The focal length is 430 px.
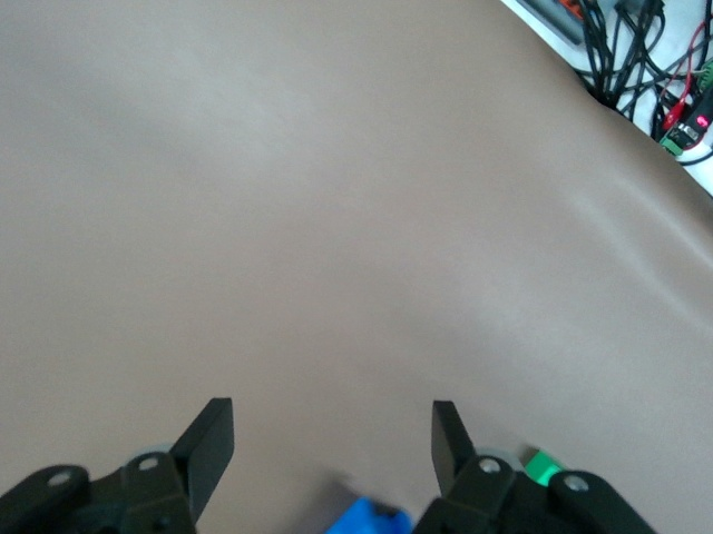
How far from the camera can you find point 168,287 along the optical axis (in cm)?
51.1

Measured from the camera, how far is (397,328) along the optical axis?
1.712 feet

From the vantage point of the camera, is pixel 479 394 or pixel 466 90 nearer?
pixel 466 90

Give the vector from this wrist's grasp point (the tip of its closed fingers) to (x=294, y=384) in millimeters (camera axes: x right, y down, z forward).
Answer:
(-70, 76, 367)

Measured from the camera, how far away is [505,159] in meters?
0.490

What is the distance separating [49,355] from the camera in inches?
20.51

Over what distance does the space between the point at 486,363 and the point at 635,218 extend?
0.241 m

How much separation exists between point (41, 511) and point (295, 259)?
16.62 inches

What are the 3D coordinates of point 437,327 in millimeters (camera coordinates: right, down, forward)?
(93, 68, 522)

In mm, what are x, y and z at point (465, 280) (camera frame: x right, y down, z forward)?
(125, 11, 513)

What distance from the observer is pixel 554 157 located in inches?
19.25

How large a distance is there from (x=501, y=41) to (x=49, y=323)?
24.26 inches

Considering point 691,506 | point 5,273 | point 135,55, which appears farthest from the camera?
point 691,506

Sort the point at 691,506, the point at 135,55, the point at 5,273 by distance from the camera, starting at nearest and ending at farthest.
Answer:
the point at 135,55, the point at 5,273, the point at 691,506

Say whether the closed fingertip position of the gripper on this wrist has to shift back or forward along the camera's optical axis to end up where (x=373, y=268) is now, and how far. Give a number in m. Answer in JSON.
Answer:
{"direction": "forward", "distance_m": 0.346}

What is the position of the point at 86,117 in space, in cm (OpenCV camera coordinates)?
(-30.7, -17.4, 48.0)

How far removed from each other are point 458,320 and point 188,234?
33.5 cm

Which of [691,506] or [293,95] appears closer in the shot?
[293,95]

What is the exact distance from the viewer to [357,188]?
496 millimetres

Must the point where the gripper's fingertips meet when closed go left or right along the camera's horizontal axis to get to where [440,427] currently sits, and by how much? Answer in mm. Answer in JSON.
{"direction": "right", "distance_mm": 36}

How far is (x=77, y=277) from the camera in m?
0.507

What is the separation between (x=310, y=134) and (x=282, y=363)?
273 millimetres

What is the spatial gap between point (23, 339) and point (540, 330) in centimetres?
62.7

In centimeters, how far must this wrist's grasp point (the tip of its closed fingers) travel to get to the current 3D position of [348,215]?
36.0

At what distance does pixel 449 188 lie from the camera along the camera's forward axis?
49.6cm

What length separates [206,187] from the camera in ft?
1.621
